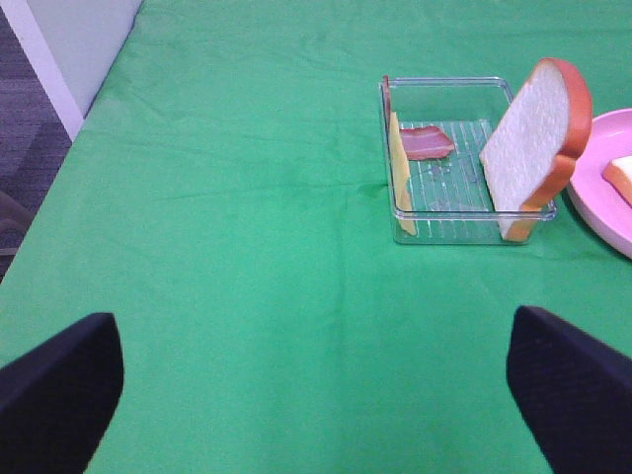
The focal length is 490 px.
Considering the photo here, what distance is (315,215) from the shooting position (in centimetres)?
46.4

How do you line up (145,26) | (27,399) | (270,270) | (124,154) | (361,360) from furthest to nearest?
(145,26) > (124,154) > (270,270) > (361,360) > (27,399)

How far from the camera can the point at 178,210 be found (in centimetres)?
47.0

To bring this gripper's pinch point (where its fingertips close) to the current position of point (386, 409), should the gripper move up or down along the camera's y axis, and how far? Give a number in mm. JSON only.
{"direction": "down", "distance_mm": 106}

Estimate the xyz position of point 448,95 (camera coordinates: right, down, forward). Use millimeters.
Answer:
(149, -133, 542)

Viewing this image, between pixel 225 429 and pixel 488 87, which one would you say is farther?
pixel 488 87

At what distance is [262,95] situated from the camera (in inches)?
23.07

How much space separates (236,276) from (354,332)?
0.112 meters

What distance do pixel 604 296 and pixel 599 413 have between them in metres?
0.367

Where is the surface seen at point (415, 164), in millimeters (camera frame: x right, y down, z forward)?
(105, -53, 505)

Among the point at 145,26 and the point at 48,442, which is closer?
the point at 48,442

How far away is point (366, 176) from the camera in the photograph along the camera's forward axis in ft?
1.629

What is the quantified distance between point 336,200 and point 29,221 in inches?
30.03

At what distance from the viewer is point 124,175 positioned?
503mm

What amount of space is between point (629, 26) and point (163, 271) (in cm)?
68.5

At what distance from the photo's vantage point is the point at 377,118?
1.824 feet

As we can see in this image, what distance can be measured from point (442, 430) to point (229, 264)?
21.5cm

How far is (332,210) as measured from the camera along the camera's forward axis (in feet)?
1.534

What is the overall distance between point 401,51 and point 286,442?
49.8 centimetres

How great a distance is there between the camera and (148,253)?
0.439m

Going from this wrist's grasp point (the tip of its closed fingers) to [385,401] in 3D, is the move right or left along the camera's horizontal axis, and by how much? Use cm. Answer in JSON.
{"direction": "right", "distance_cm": 5.1}

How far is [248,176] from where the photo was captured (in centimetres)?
49.9

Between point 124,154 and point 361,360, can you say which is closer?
point 361,360

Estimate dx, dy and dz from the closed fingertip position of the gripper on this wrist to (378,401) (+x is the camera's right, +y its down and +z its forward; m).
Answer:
(0.046, 0.102, 0.231)

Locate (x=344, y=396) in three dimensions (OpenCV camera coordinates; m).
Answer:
(0.022, 0.131, 0.355)

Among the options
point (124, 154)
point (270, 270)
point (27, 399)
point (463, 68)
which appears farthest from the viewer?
point (463, 68)

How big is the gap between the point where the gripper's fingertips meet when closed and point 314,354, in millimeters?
266
